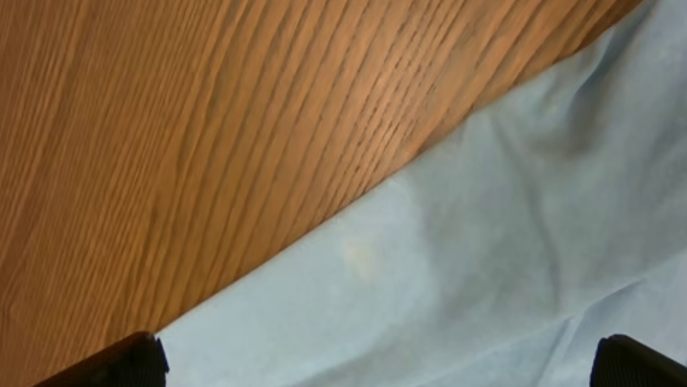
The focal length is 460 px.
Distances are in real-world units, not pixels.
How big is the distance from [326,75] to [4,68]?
229 millimetres

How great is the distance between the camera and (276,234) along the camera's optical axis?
0.904ft

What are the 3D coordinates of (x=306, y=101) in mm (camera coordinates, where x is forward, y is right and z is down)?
(250, -19, -50)

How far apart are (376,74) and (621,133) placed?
0.393 ft

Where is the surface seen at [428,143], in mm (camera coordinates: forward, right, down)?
(233, 44, -25)

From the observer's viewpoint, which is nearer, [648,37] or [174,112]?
[648,37]

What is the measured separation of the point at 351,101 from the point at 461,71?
58 millimetres

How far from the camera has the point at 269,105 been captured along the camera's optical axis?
0.26 metres

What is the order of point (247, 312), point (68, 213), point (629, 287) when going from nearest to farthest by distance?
point (629, 287)
point (247, 312)
point (68, 213)

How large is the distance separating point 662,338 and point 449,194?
12.5 cm

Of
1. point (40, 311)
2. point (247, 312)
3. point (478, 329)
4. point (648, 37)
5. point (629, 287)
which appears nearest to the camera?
point (648, 37)

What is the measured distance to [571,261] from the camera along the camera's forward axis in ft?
0.71

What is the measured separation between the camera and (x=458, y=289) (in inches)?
9.54

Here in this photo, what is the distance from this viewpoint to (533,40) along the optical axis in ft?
0.67

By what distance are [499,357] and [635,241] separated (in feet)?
0.30

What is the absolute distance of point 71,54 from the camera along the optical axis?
0.30 m

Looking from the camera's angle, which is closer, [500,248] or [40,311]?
[500,248]

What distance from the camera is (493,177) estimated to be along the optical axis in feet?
0.73

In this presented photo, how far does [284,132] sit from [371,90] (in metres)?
0.06

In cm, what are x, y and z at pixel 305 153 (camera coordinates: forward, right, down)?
(25.8, -2.1, -2.2)

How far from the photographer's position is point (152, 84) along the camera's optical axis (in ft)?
0.93

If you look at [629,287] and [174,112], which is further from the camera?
[174,112]

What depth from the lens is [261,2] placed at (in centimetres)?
24.6
